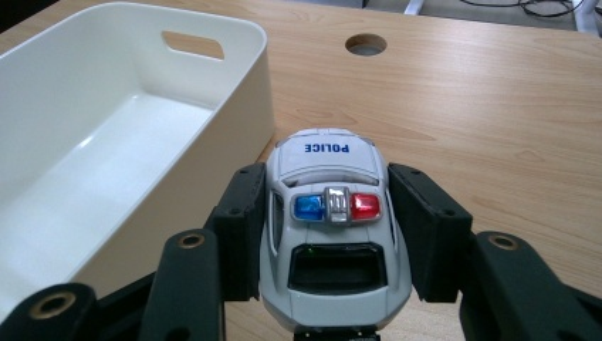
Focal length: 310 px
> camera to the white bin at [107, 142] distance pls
0.30 m
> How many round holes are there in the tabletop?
Just one.
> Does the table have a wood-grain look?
Yes, the tabletop has a light wood-grain look.
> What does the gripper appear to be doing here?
It is gripping a toy police car next to a white bin.
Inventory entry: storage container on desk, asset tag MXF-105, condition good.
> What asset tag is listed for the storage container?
The storage container's asset tag is MXF-105.
